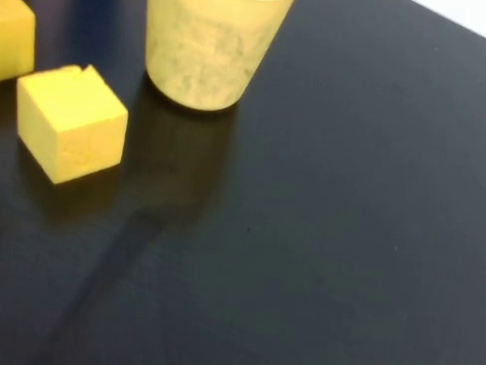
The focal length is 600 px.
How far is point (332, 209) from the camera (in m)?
0.350
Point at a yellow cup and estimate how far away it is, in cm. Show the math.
Pixel: (212, 41)
Endpoints: (145, 51), (266, 51)
Size in pixels = 266 - 145 = 121 px
Physical size ~ 7.1 cm
Depth = focal length * physical size / size in pixels = 600 * 7.1 / 121 = 35.2 cm
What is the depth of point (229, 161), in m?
0.343
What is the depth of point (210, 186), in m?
0.325
